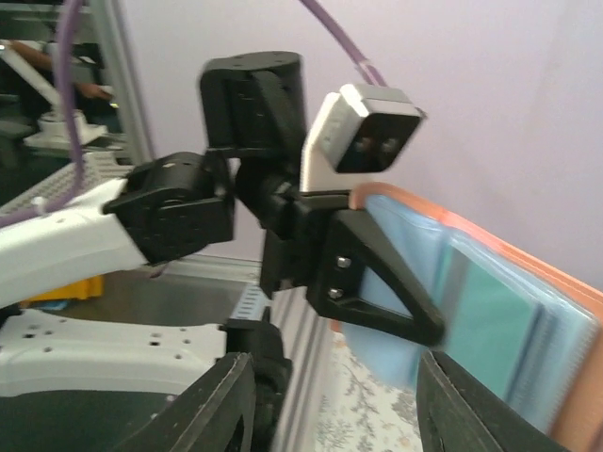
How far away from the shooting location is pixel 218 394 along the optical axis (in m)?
0.073

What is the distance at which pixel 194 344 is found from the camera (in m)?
0.404

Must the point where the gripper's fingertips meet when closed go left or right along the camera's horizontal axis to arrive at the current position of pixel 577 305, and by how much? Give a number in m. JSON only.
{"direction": "right", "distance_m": 0.085}

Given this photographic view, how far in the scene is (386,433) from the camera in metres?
0.476

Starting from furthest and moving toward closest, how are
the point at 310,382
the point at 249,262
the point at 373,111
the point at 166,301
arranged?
the point at 249,262 → the point at 166,301 → the point at 310,382 → the point at 373,111

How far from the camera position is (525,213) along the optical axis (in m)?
0.587

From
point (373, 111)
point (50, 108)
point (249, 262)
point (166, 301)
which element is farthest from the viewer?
point (50, 108)

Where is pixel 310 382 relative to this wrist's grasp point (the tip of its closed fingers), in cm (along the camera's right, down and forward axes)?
(0.4, 17.6, 44.7)

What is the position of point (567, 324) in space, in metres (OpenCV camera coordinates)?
(0.090, 0.033, 0.129)

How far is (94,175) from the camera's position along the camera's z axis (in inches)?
43.18

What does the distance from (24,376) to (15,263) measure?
0.120m

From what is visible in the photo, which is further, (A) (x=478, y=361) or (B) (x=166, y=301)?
(B) (x=166, y=301)

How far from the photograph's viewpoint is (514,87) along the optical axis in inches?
19.71

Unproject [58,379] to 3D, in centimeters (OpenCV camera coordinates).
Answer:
(-21.5, 13.7, 37.3)

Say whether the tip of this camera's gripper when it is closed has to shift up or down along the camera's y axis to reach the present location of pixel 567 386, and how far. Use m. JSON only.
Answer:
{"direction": "down", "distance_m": 0.021}

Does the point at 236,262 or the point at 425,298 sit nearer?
the point at 425,298

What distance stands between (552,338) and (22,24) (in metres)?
0.925

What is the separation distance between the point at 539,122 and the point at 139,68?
566 millimetres

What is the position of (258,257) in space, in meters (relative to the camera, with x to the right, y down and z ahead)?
(-0.077, 0.058, 0.752)

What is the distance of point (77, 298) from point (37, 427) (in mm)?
222

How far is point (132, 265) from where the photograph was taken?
314 millimetres

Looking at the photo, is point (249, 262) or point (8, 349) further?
point (249, 262)

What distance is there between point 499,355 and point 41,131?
1.371 m

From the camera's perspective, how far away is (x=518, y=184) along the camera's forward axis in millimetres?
566

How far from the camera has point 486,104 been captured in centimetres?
51.9

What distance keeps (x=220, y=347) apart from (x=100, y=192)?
188 mm

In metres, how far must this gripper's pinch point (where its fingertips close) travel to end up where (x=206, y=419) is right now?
0.037
